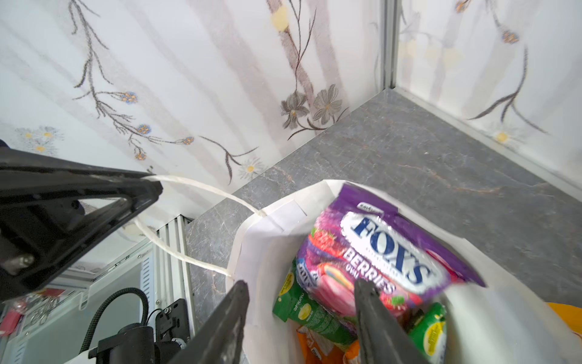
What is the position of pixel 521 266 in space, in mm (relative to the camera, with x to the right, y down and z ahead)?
(349, 130, 317)

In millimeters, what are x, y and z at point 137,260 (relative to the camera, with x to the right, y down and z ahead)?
(-437, 215, 564)

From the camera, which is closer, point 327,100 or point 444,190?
point 444,190

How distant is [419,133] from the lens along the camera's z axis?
494 mm

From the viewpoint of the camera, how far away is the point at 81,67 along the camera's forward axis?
327 millimetres

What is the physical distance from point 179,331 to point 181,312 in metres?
0.032

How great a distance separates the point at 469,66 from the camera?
0.417m

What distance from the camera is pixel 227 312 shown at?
7.8 centimetres

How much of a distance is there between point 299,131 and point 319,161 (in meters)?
0.111

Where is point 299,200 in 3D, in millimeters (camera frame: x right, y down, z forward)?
(3, 21, 191)

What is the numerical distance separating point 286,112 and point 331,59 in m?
0.159

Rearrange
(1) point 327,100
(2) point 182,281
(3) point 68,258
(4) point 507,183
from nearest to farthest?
(3) point 68,258 < (4) point 507,183 < (2) point 182,281 < (1) point 327,100

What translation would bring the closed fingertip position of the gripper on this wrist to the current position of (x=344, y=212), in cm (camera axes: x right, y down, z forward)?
(4.5, -1.9, 9.8)

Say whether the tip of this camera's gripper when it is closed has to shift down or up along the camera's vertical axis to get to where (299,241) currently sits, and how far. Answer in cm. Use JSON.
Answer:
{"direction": "down", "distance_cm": 2.0}

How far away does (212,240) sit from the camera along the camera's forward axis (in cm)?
52.3

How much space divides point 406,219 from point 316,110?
0.455 meters

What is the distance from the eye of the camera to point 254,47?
41.5 centimetres

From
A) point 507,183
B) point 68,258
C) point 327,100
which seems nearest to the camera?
point 68,258

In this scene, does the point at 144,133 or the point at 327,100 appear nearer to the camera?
the point at 144,133

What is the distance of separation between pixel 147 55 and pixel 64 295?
678 millimetres

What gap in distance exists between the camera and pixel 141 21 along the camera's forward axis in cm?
32.5

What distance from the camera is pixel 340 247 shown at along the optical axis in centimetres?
19.2

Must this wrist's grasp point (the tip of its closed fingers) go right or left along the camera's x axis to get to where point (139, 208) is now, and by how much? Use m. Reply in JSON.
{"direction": "left", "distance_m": 0.097}

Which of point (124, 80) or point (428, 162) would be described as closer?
point (124, 80)

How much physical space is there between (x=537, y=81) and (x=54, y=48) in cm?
76.2

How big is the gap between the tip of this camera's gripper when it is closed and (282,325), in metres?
0.181

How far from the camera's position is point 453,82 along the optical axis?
1.515 feet
